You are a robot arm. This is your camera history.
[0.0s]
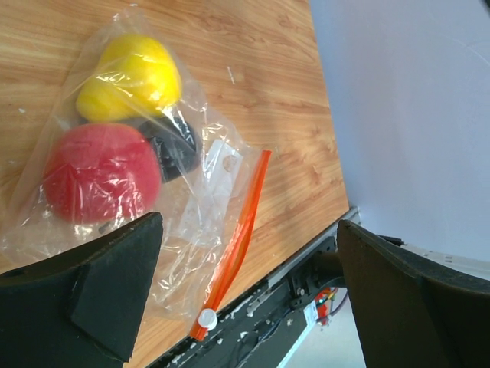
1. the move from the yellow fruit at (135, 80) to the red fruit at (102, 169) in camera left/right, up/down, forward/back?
0.4cm to the left, 7.1cm down, 4.3cm back
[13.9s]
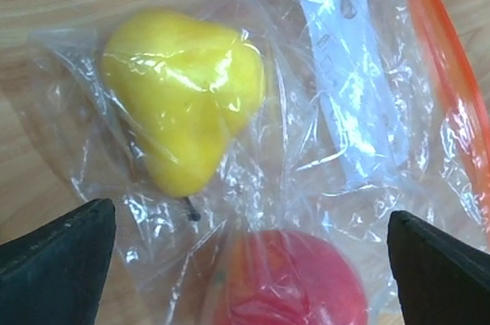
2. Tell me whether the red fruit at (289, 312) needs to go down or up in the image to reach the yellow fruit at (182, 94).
Up
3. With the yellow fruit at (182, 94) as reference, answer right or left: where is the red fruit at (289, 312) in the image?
Right
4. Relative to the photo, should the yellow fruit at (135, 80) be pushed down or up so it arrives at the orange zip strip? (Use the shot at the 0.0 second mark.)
Down
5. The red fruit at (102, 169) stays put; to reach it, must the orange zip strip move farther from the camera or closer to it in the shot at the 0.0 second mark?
Closer
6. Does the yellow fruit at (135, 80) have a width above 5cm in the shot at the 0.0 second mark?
Yes
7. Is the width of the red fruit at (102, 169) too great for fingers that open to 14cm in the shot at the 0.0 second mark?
No
